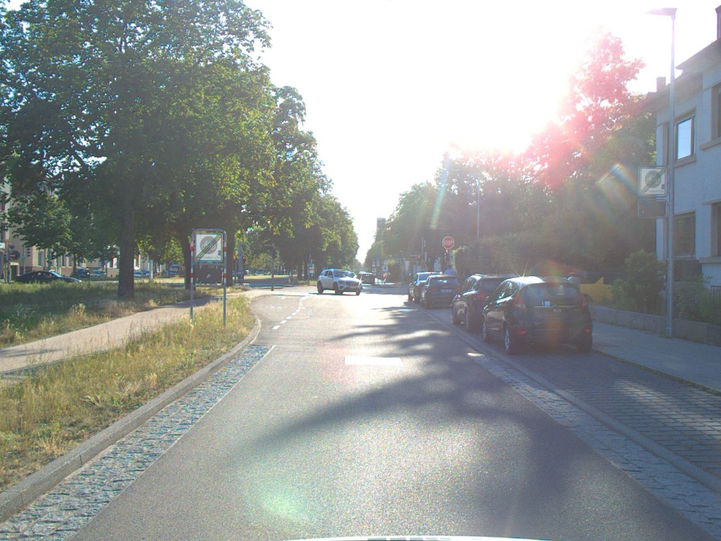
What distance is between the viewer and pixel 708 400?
887cm

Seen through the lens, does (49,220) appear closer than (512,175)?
No

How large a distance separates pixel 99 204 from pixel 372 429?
1926 cm

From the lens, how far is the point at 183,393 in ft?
29.6

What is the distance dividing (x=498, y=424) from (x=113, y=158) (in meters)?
17.6

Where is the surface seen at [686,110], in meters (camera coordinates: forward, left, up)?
(22.55, -10.25, 4.80)

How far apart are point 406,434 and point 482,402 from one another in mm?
2060

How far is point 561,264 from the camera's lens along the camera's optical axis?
105 feet

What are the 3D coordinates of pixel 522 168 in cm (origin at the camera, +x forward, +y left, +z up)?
(5044, -1128, 677)

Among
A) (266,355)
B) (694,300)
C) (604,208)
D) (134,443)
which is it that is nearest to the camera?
(134,443)

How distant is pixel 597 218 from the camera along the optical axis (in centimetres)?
2882

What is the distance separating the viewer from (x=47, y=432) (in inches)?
271

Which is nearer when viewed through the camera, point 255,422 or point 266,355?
point 255,422

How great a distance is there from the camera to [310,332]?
18.6 m

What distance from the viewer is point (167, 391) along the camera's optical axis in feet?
29.2

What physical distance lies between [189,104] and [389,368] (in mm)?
15435

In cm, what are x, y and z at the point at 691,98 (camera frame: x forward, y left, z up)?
(2209, -1023, 504)

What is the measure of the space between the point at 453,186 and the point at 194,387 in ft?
145

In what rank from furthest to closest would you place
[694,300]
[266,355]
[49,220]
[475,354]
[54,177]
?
[49,220], [54,177], [694,300], [475,354], [266,355]

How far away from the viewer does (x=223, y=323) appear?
1772 centimetres

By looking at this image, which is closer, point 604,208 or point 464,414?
point 464,414

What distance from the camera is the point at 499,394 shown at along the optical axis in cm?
956

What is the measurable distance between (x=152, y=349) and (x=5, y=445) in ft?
20.7
